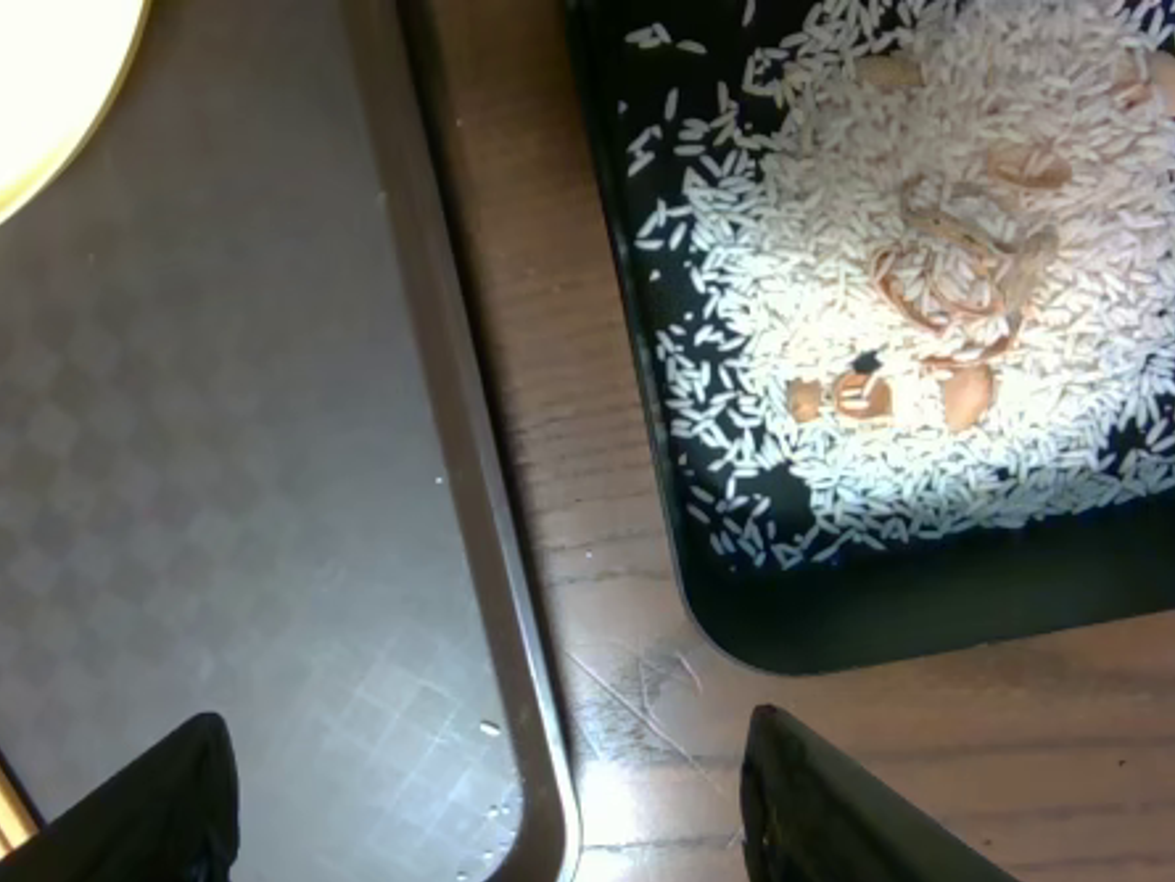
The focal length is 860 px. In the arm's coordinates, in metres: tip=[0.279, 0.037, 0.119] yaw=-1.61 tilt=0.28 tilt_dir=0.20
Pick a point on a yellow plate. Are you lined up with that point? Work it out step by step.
Yellow plate: at (14, 64)
Spot straight below the gripper: (507, 531)
Gap right in the picture ≈ -0.122 m
Gap up in the picture ≈ 0.113 m
Picture right, in the arm's axes = (cos(yaw), sin(yaw)) = (cos(-1.61), sin(-1.61)) = (-0.039, -0.999)
Picture up, in the arm's axes = (-sin(yaw), cos(yaw)) = (0.999, -0.039)
Move = gap right × picture right + gap up × picture up = -0.122 × (-0.039, -0.999) + 0.113 × (0.999, -0.039) = (0.118, 0.117) m
Goal = tip + move = (0.279, 0.037) + (0.118, 0.117) = (0.397, 0.154) m
Distance to move = √(0.118² + 0.117²) = 0.166 m
Lined up (within 0.02 m)? 0.166 ≥ 0.02, so no
